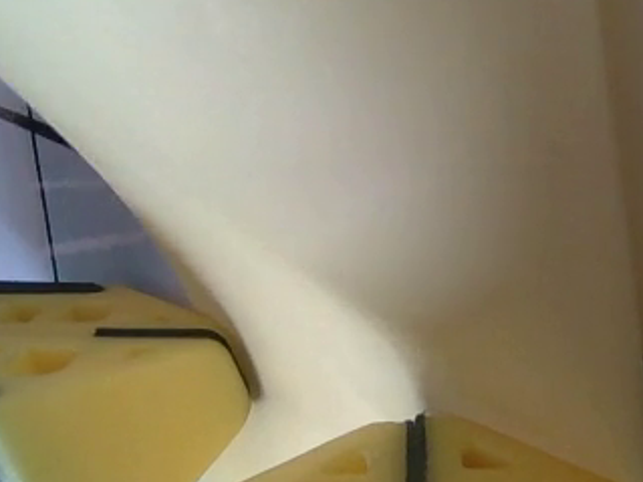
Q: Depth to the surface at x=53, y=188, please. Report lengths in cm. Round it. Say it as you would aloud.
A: twenty-two centimetres
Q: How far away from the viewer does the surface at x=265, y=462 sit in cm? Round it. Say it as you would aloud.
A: fourteen centimetres
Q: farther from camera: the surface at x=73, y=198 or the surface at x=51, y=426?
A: the surface at x=73, y=198
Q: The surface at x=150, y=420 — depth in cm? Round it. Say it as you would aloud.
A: thirteen centimetres
